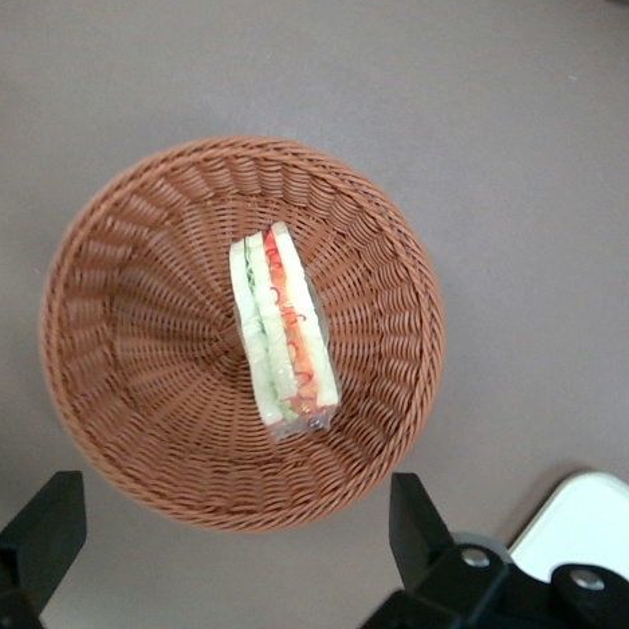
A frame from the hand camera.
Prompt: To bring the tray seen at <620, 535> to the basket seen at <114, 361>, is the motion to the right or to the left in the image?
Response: Left.

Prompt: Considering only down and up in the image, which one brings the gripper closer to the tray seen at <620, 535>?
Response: Down.

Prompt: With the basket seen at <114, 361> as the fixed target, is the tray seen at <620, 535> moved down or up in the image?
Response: Up.

